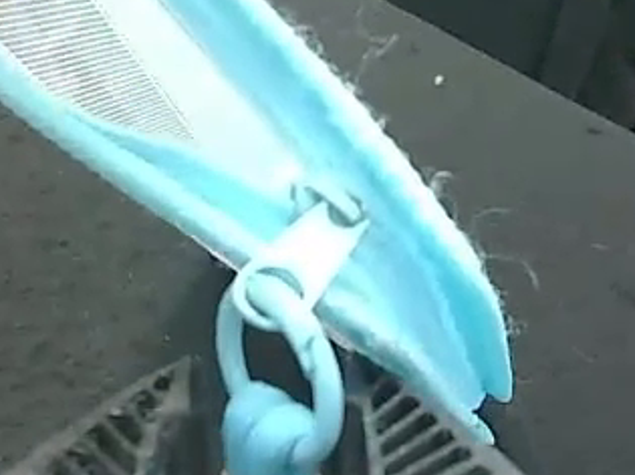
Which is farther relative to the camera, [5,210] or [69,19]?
[5,210]

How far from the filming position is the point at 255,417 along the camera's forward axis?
122mm

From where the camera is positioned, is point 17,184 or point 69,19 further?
point 17,184

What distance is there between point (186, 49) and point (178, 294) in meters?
0.158

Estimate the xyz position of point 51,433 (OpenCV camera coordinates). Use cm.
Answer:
(-7.6, 5.6, 25.9)

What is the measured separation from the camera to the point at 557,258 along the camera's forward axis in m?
0.367

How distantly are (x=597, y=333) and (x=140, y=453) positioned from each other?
260mm

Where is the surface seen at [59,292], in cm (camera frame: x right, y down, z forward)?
(-8.5, 1.8, 29.8)

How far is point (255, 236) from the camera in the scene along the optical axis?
0.479 ft

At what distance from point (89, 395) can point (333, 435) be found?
0.169 m

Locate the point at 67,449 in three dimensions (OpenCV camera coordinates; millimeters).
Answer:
(-30, 26, 109)

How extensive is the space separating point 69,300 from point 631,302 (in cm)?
21.0

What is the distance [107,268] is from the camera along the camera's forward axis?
311 millimetres

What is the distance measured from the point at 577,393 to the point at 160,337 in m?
0.142

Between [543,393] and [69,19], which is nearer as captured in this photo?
[69,19]

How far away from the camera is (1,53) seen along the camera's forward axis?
0.149 meters

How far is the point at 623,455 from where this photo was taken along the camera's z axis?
11.75 inches

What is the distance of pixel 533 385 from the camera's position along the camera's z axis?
0.313 meters

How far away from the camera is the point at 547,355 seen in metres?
0.325

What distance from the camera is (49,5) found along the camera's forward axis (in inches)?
6.53

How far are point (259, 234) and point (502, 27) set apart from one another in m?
0.635
